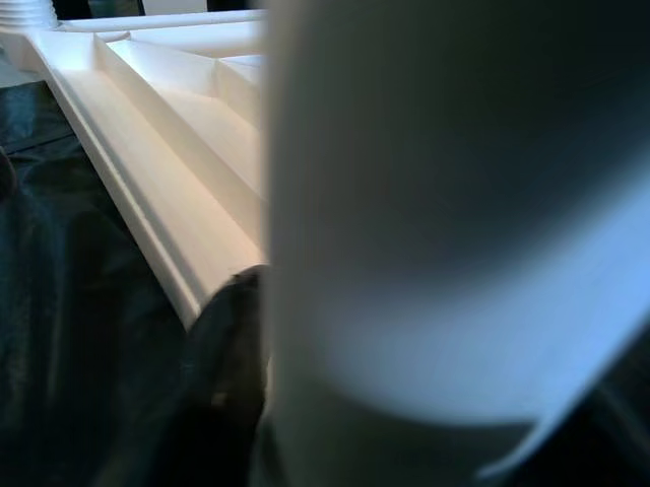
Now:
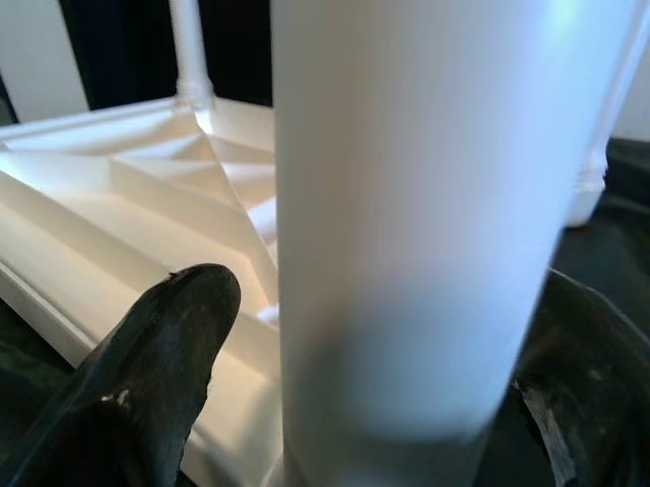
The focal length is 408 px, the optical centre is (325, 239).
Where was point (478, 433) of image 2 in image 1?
on the gripper
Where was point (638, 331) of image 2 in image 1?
on the gripper
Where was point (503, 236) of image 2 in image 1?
out of view
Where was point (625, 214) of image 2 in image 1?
out of view
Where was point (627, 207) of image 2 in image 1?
out of view
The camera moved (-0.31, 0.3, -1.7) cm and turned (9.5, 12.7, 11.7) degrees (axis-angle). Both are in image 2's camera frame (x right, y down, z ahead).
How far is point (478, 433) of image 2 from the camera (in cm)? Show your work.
Same point in image 1: it moves with the camera, so can't triangulate
Depth by eye ≈ 6.8 cm
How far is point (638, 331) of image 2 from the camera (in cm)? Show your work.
Same point in image 1: it moves with the camera, so can't triangulate
Depth by eye ≈ 6.4 cm
